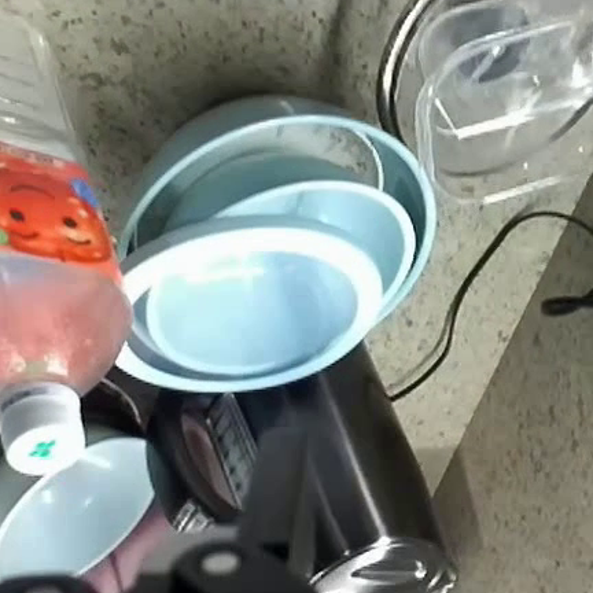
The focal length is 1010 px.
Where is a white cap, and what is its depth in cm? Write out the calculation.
Location: (39, 404)
Opposite edges: (33, 384), (48, 473)
Apparent span = √((48 − 33)² + (473 − 384)²) = 90 px
Physical span ≈ 3.7 cm
Depth = focal length × physical span / apparent span = 1010 × 3.7 / 90 = 41.5 cm
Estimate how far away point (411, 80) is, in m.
0.648
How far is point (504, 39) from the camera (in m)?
0.641
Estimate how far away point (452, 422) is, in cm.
107.0
